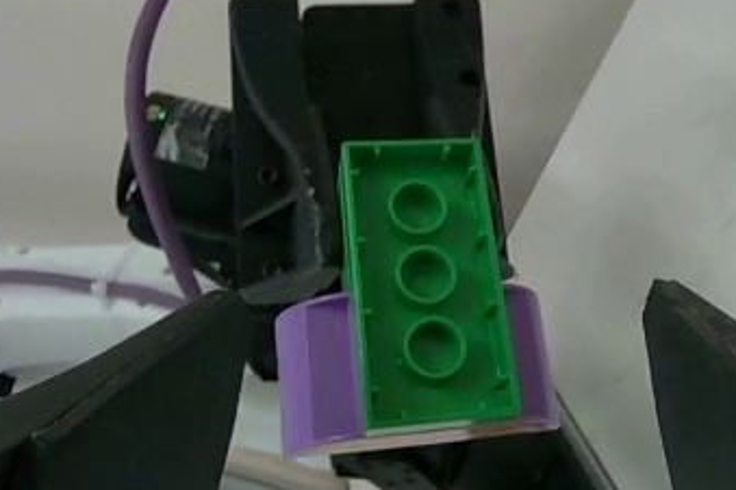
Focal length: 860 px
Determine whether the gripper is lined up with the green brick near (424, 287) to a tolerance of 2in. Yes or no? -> yes
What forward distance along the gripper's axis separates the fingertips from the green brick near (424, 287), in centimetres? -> 2.2cm from the fingertips.
